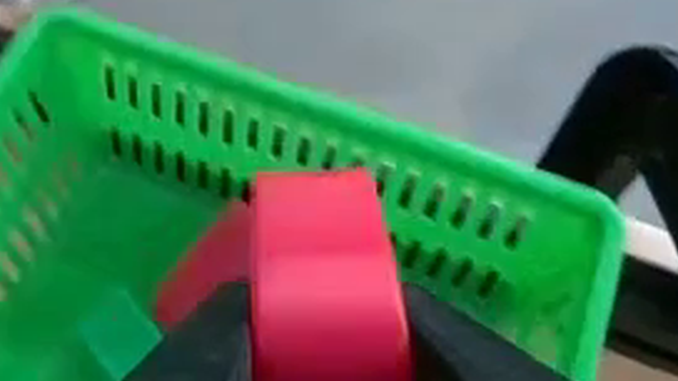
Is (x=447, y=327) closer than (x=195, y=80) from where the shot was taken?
Yes

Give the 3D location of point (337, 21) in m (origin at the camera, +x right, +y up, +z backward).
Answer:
(-0.005, 0.269, -1.283)

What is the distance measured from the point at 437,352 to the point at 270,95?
118 millimetres

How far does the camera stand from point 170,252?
0.23m

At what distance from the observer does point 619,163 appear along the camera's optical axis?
0.817 feet

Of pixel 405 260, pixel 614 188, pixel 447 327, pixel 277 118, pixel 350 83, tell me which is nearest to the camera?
pixel 447 327

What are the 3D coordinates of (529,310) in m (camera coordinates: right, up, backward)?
(0.047, -0.030, -0.210)

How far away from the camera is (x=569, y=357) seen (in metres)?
0.17

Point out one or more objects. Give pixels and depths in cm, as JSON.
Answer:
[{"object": "green basket", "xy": [63, 322], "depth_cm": 21.5}, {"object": "small red stapler", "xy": [322, 302], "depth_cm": 9.1}]

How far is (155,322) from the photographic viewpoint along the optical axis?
8.15 inches

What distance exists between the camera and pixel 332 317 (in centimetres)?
9.0

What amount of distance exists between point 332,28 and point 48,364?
1109mm

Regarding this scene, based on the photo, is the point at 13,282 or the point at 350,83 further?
the point at 350,83

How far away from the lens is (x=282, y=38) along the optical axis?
1257mm

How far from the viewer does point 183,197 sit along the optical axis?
23.4cm

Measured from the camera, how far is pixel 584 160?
26.2 cm

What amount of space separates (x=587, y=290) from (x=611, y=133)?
85 millimetres

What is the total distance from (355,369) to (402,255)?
0.13 m
